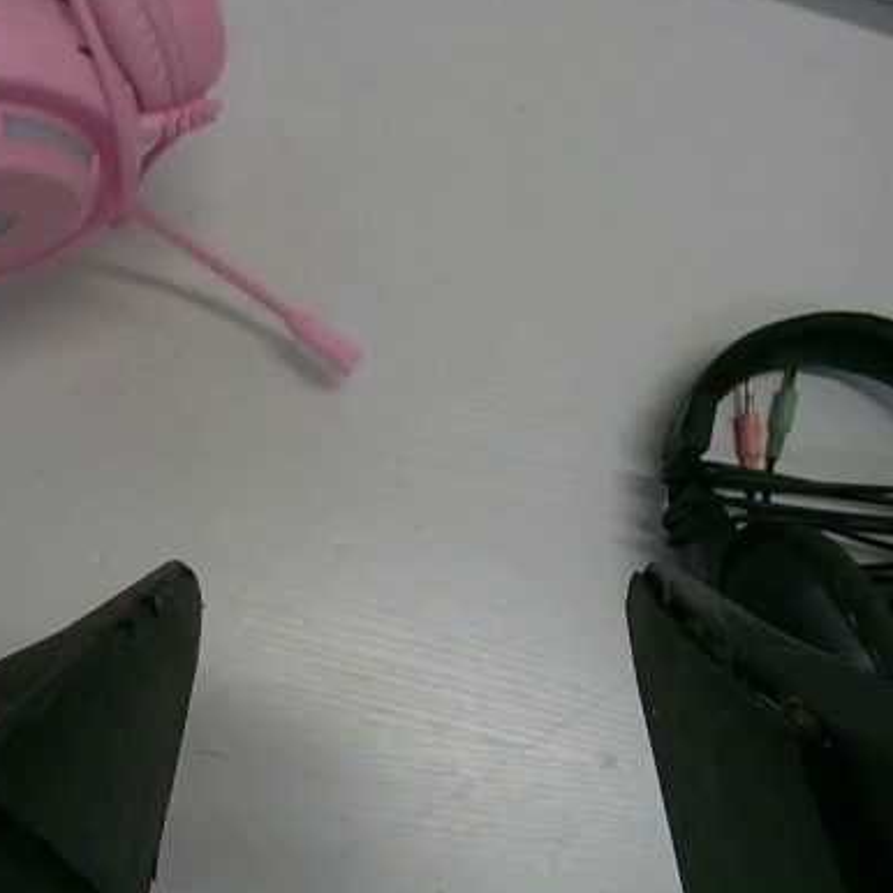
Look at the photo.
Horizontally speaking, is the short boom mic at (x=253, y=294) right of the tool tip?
no

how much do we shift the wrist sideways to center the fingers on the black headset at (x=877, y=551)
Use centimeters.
About 18.7 centimeters right, I think.

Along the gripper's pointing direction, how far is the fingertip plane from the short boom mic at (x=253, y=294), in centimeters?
Roughly 21.2 centimeters.

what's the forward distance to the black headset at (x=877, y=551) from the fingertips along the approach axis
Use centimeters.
Approximately 12.7 centimeters.

